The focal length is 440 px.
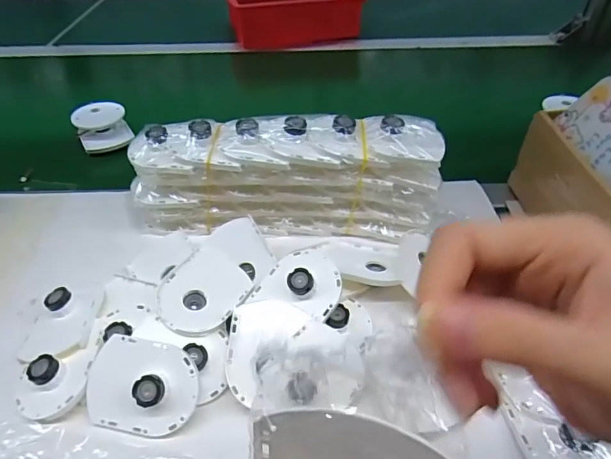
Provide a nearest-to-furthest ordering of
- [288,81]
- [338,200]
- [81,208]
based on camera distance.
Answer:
[338,200] → [81,208] → [288,81]

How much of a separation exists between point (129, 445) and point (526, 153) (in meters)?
0.427

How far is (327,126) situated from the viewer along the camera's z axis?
37.2cm

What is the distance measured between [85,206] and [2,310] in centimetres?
13.8

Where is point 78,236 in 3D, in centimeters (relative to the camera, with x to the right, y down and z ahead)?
(-22.3, 0.7, 42.2)

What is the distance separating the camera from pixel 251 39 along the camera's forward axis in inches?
30.95

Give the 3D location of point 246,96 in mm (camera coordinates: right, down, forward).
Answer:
(-350, -788, 2593)

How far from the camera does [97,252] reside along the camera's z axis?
0.406m

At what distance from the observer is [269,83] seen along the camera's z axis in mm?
2519

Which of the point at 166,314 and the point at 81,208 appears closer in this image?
the point at 166,314

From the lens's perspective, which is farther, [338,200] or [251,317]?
[338,200]

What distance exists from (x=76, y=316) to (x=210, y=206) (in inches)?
5.65

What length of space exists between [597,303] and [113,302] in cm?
32.2

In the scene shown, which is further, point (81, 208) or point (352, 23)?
point (352, 23)

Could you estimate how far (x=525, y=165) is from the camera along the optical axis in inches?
17.66

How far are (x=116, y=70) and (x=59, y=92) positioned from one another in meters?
0.337

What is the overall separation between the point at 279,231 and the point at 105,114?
0.305m

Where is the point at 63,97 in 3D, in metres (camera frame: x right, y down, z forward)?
(-1.359, -0.740, 2.410)

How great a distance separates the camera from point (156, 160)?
37.1 cm

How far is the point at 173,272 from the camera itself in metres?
0.348

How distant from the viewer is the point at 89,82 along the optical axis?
7.900 ft

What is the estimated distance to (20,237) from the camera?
42.3 cm

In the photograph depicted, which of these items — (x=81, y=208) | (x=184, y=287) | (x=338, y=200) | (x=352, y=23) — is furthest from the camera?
(x=352, y=23)
